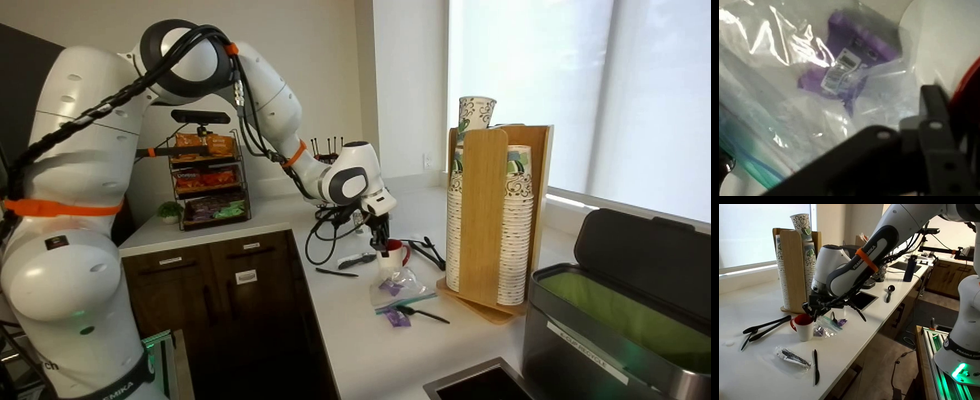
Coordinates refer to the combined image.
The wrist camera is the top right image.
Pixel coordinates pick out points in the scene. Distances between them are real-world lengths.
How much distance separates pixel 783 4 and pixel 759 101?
71mm

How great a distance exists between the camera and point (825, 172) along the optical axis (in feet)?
0.340

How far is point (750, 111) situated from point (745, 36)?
0.180 feet

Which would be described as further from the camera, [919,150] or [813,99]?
[813,99]

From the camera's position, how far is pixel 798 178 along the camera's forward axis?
0.102 metres

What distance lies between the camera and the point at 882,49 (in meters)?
0.236

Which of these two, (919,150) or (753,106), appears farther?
(753,106)

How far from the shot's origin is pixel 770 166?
0.931 feet

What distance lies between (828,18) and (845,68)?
0.034 m

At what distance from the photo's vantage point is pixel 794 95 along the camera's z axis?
0.258 meters

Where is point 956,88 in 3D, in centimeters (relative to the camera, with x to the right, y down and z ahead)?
(4.4, -0.4, 14.8)

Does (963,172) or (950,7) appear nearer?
(963,172)

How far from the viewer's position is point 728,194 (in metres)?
0.299

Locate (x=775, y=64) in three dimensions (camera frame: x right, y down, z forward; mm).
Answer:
(-48, -22, 245)

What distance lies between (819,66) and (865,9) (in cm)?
4.8

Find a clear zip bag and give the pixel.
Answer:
(769, 56)

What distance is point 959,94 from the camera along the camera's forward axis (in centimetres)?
14.9

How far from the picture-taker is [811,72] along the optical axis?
0.248 metres
